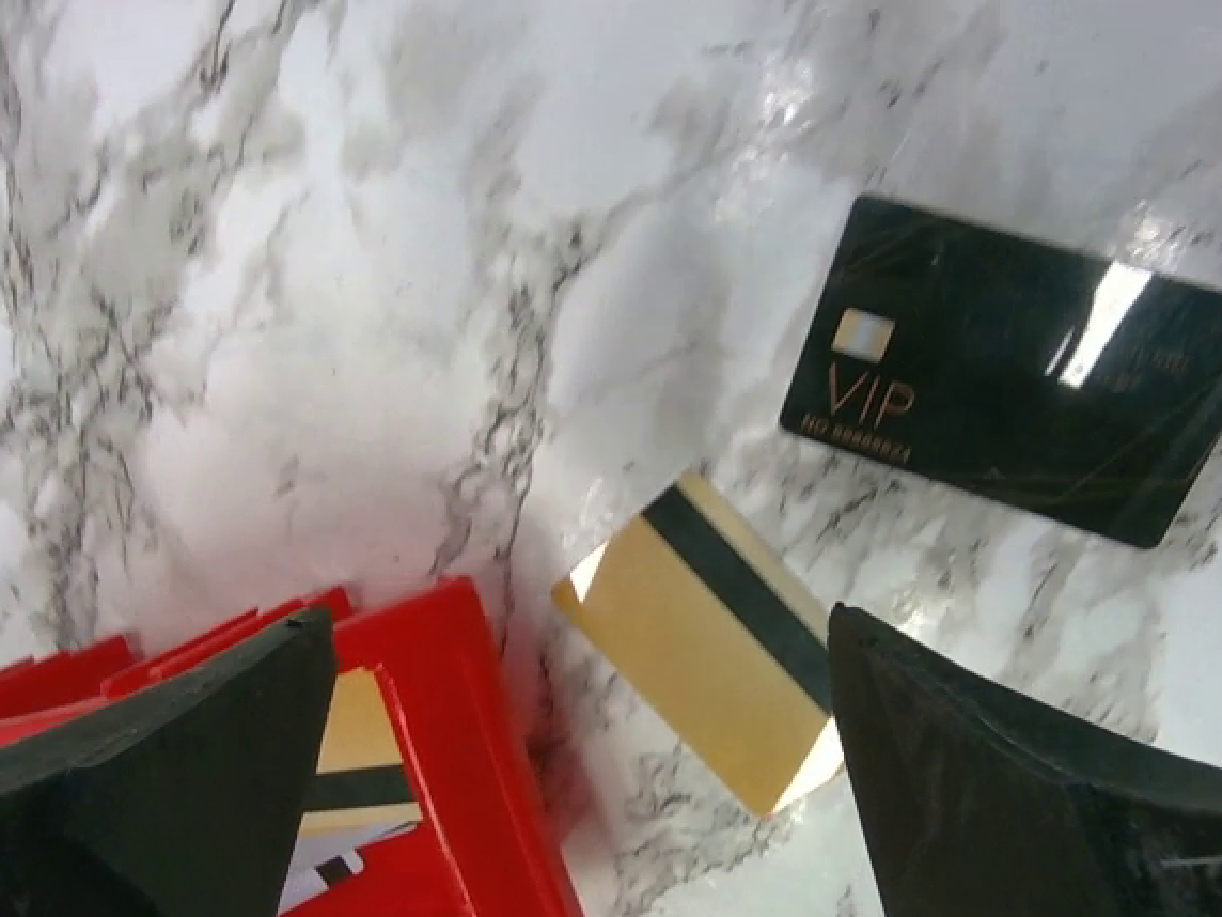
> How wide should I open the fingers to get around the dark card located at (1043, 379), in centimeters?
Approximately 5.3 cm.
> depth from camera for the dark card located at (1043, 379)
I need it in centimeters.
17.5 cm.
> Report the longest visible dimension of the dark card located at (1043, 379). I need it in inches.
Roughly 3.4 in at its longest.
